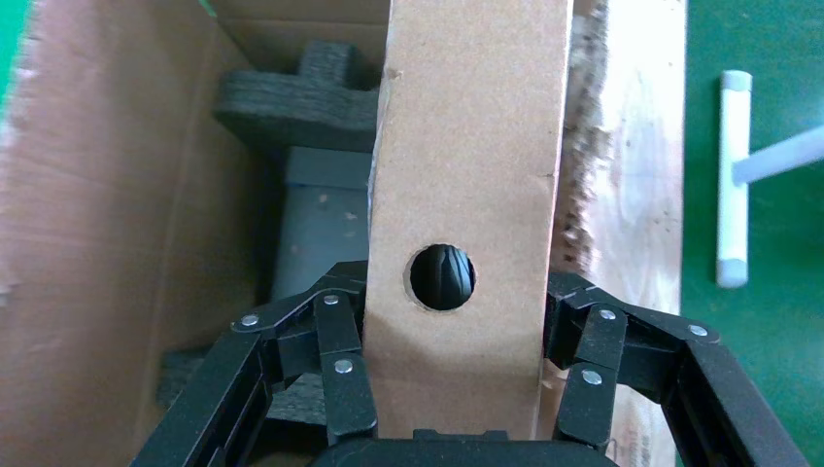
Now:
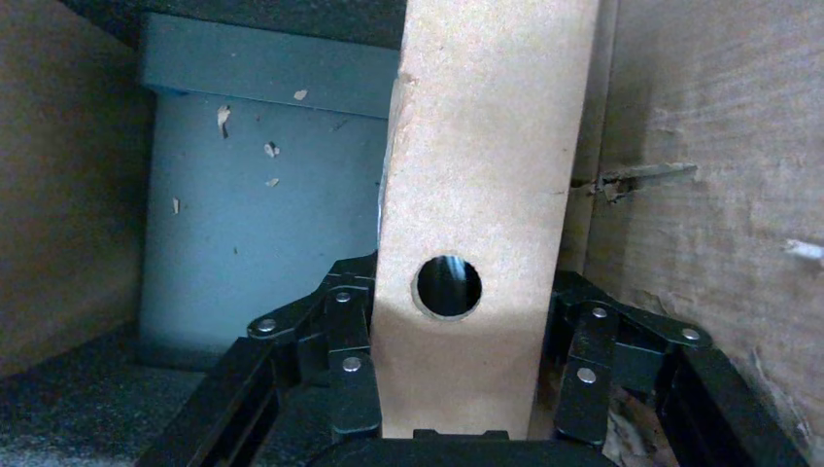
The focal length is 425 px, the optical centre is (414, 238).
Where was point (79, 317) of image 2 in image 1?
[236, 315]
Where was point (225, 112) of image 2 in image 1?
[325, 195]
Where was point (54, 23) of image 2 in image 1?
[248, 157]
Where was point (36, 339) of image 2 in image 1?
[219, 322]
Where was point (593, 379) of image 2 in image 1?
on the gripper
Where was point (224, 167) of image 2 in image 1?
[324, 227]
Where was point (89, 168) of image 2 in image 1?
[250, 229]
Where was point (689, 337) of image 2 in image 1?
on the gripper
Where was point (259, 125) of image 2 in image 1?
[344, 203]
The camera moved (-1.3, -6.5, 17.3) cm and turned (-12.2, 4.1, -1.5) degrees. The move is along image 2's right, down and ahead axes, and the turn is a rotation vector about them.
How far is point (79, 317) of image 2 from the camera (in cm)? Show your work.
Same point in image 1: (236, 315)
Lens distortion: small
Without the rotation = (236, 315) rotated by (12.2, -4.1, 1.5) degrees = (201, 220)
Parallax in x = 201 − 79 = 122 px
Pixels from centre = 201 − 414 = -213 px
Depth = (focal length × move right − pixels from centre × move ahead) / parallax = (425 × (-1.3) − (-213) × 17.3) / 122 = (-552.5 − (-3684.9)) / 122 = 3132.4 / 122 = 25.7 cm
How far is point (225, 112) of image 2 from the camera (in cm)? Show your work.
Same point in image 1: (325, 195)
Lens distortion: small
Without the rotation = (325, 195) rotated by (12.2, -4.1, 1.5) degrees = (290, 95)
Parallax in x = 290 − 225 = 65 px
Pixels from centre = 290 − 414 = -124 px
Depth = (focal length × move right − pixels from centre × move ahead) / parallax = (425 × (-1.3) − (-124) × 17.3) / 65 = (-552.5 − (-2145.2)) / 65 = 1592.7 / 65 = 24.5 cm
